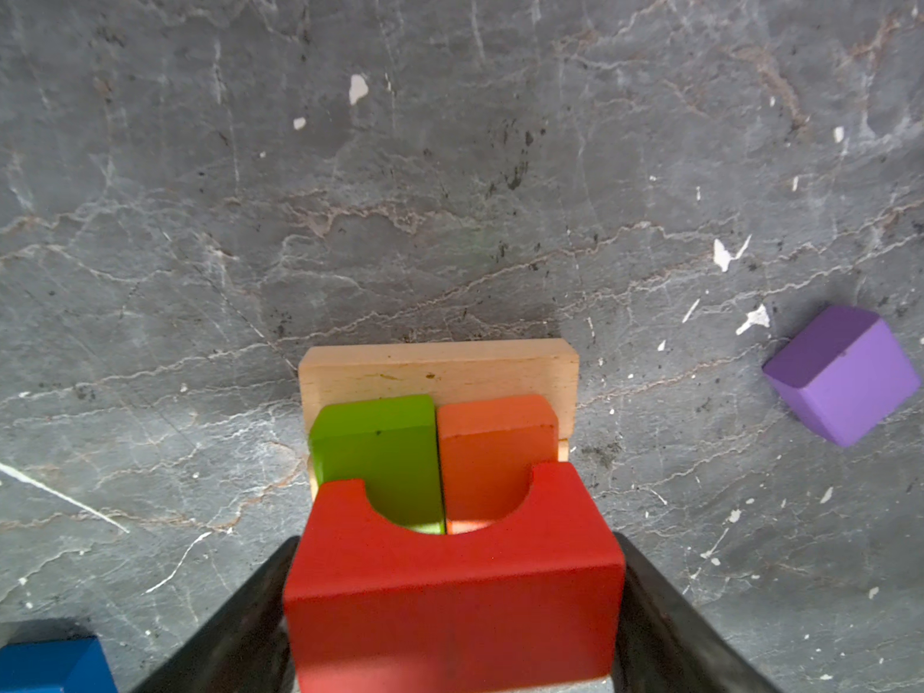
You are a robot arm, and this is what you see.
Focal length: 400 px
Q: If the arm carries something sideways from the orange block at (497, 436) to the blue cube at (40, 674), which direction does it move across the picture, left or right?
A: left
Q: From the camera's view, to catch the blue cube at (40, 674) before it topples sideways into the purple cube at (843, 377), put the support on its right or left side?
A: right
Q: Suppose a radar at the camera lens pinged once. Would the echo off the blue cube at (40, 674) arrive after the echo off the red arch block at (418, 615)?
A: yes
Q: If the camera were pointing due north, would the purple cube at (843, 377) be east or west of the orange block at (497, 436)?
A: east
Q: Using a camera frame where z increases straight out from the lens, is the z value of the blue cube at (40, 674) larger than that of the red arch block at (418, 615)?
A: yes
